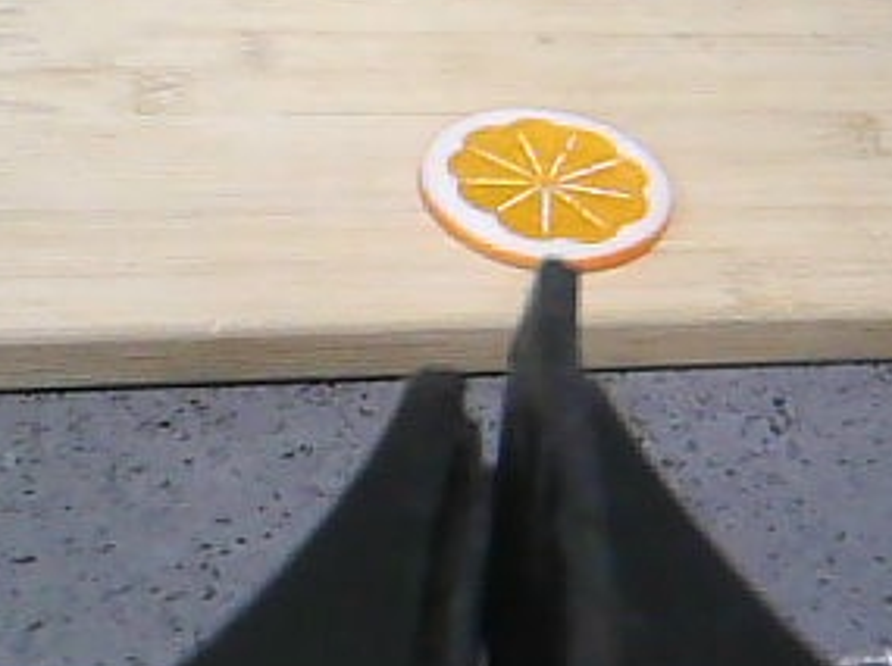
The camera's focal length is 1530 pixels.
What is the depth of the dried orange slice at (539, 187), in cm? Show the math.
True span: about 5.7 cm
Edges: (420, 181), (670, 194)
Span in pixels = sqrt((670 - 420)^2 + (194 - 181)^2) = 250 px
Depth = focal length * true span / span in pixels = 1530 * 5.7 / 250 = 34.9 cm
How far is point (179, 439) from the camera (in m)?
0.30
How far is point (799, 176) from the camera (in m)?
0.37
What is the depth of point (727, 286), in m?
0.33
